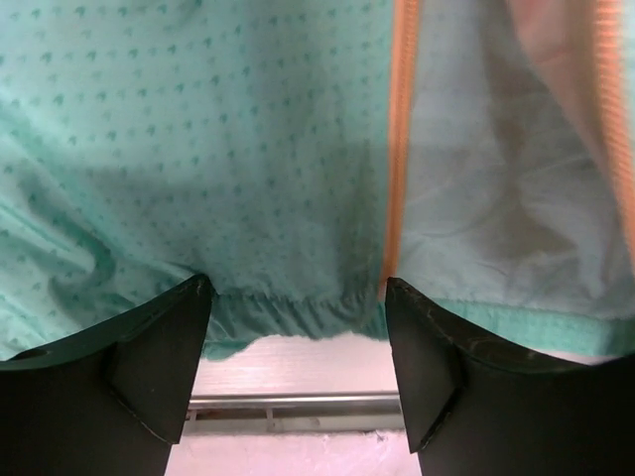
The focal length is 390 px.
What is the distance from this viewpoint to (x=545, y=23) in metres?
0.105

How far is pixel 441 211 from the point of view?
0.150 metres

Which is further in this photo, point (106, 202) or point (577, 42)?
point (106, 202)

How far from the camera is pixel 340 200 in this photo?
0.470ft

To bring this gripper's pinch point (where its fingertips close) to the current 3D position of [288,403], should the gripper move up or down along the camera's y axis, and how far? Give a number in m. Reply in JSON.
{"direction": "down", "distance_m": 0.085}

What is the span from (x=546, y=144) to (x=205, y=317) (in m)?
0.137

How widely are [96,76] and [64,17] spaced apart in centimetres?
1.5

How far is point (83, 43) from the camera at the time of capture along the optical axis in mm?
106

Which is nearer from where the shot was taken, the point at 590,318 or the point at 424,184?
the point at 424,184

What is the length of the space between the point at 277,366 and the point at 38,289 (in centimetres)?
12.1

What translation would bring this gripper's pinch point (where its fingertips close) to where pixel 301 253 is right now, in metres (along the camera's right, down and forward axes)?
(0.002, -0.012, 0.005)

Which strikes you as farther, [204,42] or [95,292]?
[95,292]

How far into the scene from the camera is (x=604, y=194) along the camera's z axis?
147mm

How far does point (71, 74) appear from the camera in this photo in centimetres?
11.0

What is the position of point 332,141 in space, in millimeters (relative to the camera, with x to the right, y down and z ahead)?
(8, -34, 131)

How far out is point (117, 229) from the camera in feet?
0.468

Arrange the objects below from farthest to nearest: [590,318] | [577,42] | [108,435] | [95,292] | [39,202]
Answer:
[590,318] → [95,292] → [39,202] → [577,42] → [108,435]

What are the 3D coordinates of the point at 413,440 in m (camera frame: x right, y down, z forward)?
(0.029, 0.056, 0.109)

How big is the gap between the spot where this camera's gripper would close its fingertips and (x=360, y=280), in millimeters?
32

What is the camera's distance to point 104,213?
138mm

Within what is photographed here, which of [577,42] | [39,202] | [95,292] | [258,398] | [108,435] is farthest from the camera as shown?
[258,398]

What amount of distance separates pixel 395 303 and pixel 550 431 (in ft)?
0.259

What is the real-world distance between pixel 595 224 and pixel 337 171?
110 mm

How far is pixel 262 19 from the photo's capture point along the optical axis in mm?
107

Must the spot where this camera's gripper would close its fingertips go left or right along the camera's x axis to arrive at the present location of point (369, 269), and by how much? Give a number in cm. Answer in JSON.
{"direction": "right", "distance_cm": 3.0}

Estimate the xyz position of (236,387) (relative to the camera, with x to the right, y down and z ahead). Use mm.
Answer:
(-42, 84, 225)

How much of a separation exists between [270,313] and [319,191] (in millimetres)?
63
